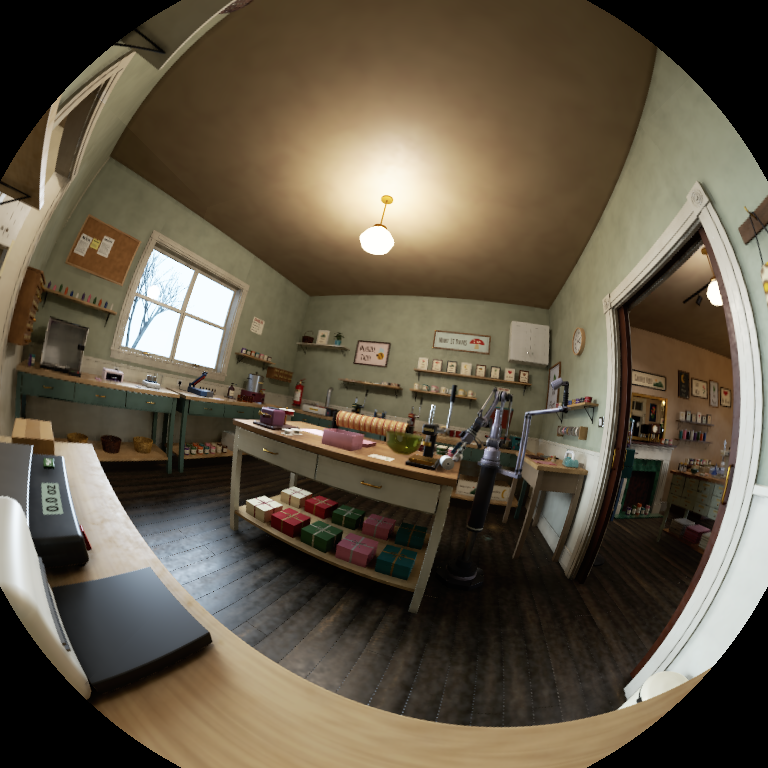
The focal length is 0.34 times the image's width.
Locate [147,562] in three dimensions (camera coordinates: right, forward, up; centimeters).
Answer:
(-32.2, 18.9, -24.3)

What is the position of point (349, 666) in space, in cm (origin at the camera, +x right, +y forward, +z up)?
(-14.8, 64.0, -121.1)

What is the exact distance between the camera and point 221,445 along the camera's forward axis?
293.4 cm

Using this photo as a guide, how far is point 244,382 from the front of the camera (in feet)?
12.251

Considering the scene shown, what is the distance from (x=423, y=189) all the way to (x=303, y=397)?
390.9 centimetres

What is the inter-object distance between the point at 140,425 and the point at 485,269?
4.691m

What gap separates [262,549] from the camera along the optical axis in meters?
1.444

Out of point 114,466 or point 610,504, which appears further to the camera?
point 114,466

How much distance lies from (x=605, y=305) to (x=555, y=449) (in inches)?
69.85

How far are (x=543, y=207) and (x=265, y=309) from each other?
4095 millimetres

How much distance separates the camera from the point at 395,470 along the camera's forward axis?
122.4 cm

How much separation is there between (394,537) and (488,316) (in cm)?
344.5

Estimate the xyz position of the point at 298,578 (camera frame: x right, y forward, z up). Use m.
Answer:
(-0.528, 1.243, -1.200)

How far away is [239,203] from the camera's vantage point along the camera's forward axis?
7.136ft

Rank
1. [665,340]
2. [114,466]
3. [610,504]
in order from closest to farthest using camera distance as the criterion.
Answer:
[610,504] → [114,466] → [665,340]

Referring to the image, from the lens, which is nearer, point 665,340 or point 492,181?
point 492,181

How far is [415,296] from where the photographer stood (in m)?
4.273

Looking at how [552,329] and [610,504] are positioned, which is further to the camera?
[552,329]

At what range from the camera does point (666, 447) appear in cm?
233.3

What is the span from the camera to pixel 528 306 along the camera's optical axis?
3.644 meters

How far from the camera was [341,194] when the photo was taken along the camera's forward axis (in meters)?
2.082

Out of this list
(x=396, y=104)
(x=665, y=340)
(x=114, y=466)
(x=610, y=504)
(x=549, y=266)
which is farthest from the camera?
(x=665, y=340)

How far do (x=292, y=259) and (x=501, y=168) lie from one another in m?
3.143
